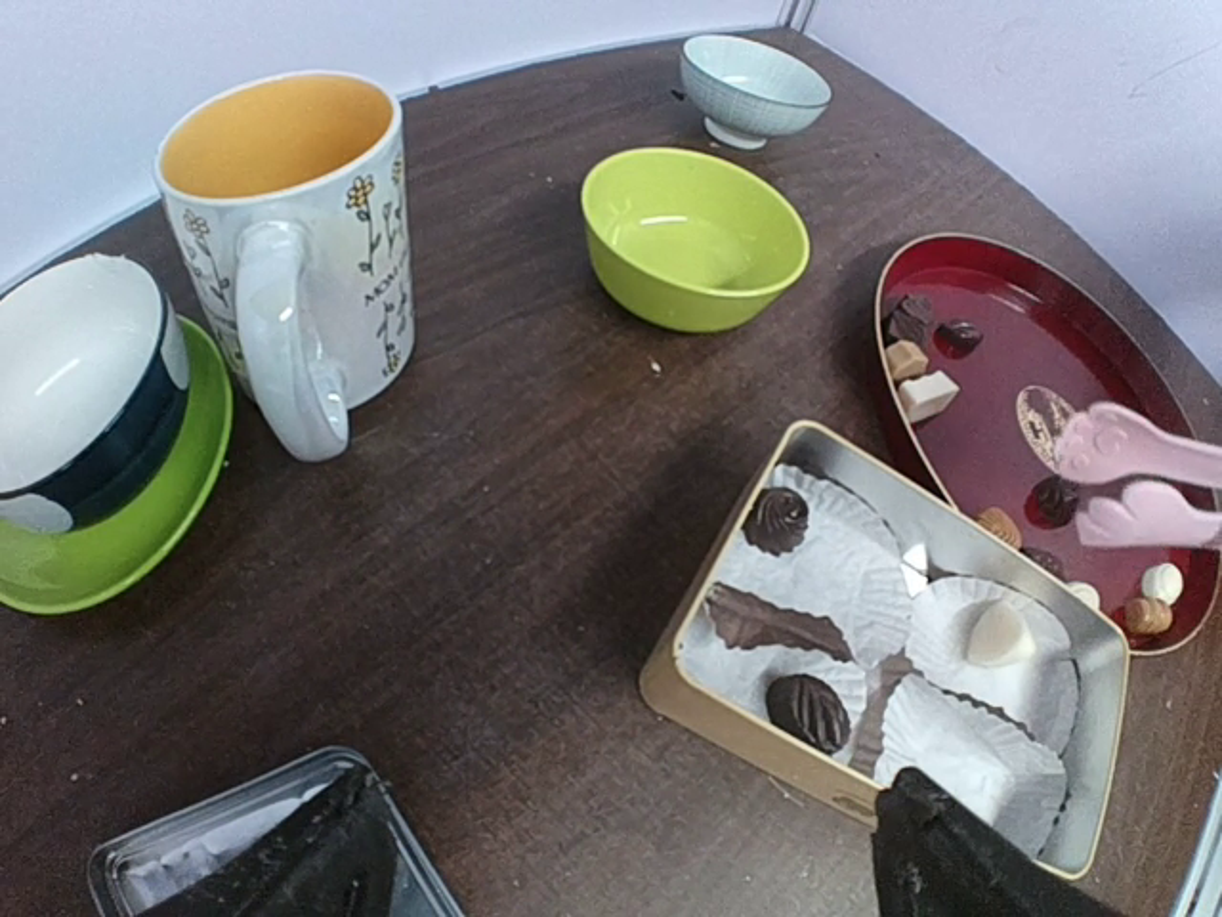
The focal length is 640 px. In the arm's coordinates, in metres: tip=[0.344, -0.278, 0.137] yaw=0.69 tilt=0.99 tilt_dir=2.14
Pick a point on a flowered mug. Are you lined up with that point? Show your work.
Flowered mug: pixel (312, 228)
Going straight down, the gripper lands at: (567, 823)
Offset right in the image ≈ -0.094 m
Offset up in the image ≈ 0.145 m
Image right, in the arm's axes = (cos(yaw), sin(yaw)) = (cos(0.69), sin(0.69)) = (0.771, 0.637)
Image up, in the arm's axes = (-sin(yaw), cos(yaw)) = (-0.637, 0.771)
Move = offset right × image right + offset up × image up = -0.094 × (0.771, 0.637) + 0.145 × (-0.637, 0.771) = (-0.165, 0.052) m
Target = tip + move = (0.344, -0.278) + (-0.165, 0.052) = (0.179, -0.226) m
Distance to move = √((-0.165)² + 0.052²) = 0.173 m
Lined up (within 0.02 m)? 0.173 ≥ 0.02, so no
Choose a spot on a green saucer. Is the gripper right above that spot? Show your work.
Green saucer: pixel (125, 554)
Going straight down, the gripper lands at: (567, 823)
Offset right in the image ≈ -0.184 m
Offset up in the image ≈ 0.074 m
Image right, in the arm's axes = (cos(yaw), sin(yaw)) = (cos(0.69), sin(0.69)) = (0.771, 0.637)
Image up, in the arm's axes = (-sin(yaw), cos(yaw)) = (-0.637, 0.771)
Move = offset right × image right + offset up × image up = -0.184 × (0.771, 0.637) + 0.074 × (-0.637, 0.771) = (-0.189, -0.060) m
Target = tip + move = (0.344, -0.278) + (-0.189, -0.060) = (0.155, -0.338) m
Distance to move = √((-0.189)² + (-0.060)²) = 0.198 m
Lined up (within 0.02 m)? 0.198 ≥ 0.02, so no
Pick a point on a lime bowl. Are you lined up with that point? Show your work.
Lime bowl: pixel (694, 239)
Going straight down, the gripper lands at: (567, 823)
Offset right in the image ≈ 0.052 m
Offset up in the image ≈ 0.283 m
Image right, in the arm's axes = (cos(yaw), sin(yaw)) = (cos(0.69), sin(0.69)) = (0.771, 0.637)
Image up, in the arm's axes = (-sin(yaw), cos(yaw)) = (-0.637, 0.771)
Move = offset right × image right + offset up × image up = 0.052 × (0.771, 0.637) + 0.283 × (-0.637, 0.771) = (-0.140, 0.251) m
Target = tip + move = (0.344, -0.278) + (-0.140, 0.251) = (0.204, -0.027) m
Distance to move = √((-0.140)² + 0.251²) = 0.287 m
Lined up (within 0.02 m)? 0.287 ≥ 0.02, so no
